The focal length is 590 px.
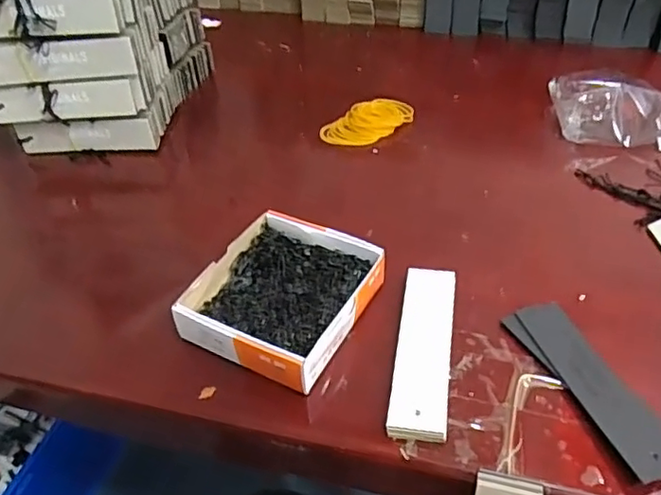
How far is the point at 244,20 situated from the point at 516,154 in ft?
1.435

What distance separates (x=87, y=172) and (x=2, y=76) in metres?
0.107

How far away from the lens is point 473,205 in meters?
0.489

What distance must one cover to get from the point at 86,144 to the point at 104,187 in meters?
0.045

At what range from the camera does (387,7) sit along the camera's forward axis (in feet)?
2.471

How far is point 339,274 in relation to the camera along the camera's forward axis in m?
0.401

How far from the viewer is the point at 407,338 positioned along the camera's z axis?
37.5 centimetres

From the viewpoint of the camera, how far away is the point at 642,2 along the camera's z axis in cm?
66.1

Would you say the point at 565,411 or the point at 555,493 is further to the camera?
the point at 565,411

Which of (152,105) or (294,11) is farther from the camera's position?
(294,11)

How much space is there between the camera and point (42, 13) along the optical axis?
47.4cm

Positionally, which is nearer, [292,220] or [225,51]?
[292,220]

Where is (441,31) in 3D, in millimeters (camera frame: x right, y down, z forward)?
(141, -274, 748)

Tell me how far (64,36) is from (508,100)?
44.0cm

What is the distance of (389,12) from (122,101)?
39.1 cm

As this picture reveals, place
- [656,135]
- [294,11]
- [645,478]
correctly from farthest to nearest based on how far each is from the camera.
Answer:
1. [294,11]
2. [656,135]
3. [645,478]

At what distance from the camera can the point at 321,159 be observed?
1.783 ft

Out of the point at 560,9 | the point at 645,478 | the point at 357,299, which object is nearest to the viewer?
the point at 645,478

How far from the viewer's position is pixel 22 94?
1.684 ft

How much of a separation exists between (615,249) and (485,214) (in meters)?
0.099

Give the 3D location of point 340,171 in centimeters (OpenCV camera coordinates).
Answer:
(0.9, -6.8, 53.0)

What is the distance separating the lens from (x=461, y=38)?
746 mm

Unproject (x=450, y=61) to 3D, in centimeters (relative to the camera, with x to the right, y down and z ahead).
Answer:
(14.5, -22.5, 71.2)
